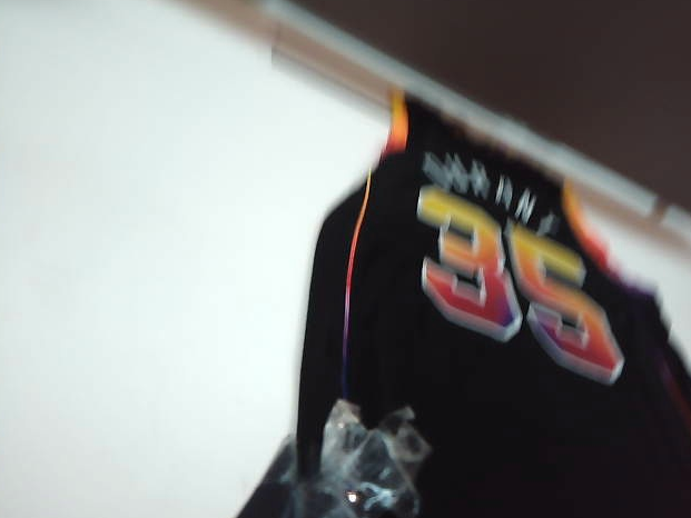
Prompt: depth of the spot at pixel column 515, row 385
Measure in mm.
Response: roughly 377 mm

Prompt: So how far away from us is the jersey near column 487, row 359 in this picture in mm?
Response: roughly 381 mm

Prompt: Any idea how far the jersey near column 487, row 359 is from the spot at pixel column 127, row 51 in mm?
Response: roughly 385 mm

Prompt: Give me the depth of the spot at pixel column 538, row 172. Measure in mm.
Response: roughly 705 mm

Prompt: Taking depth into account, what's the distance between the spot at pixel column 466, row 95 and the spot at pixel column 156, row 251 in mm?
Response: roughly 536 mm

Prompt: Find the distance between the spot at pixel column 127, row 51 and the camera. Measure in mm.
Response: roughly 427 mm

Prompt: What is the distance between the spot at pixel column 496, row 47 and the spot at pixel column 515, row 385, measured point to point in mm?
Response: roughly 463 mm

